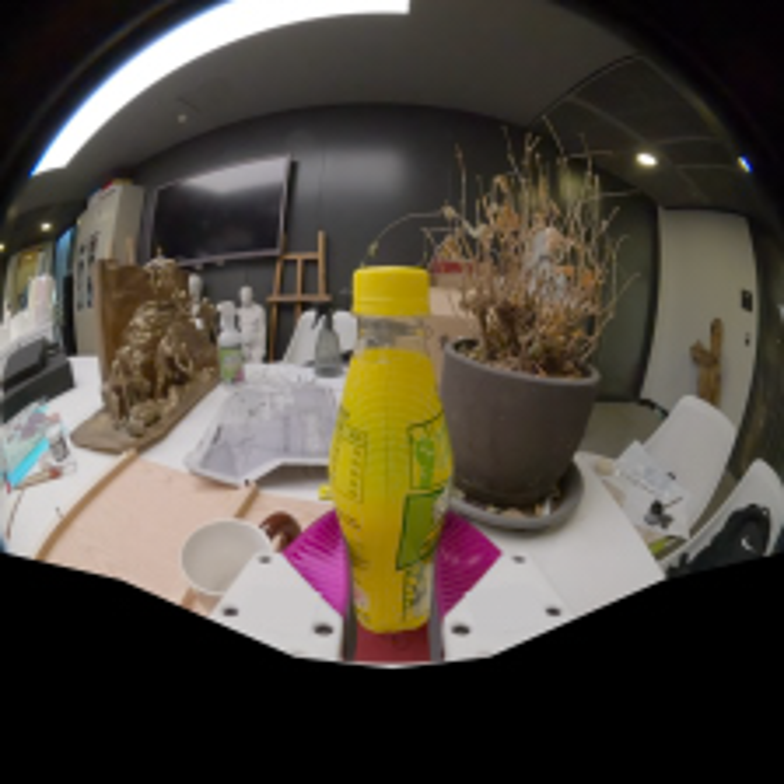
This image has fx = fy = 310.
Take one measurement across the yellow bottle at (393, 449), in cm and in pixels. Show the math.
Actual size ~ 4.3 cm
Edge pixels: (334, 449), (449, 449)
Apparent size = 449 - 334 = 115 px
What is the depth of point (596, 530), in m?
0.332
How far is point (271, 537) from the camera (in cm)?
23.6
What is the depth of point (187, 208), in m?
1.871
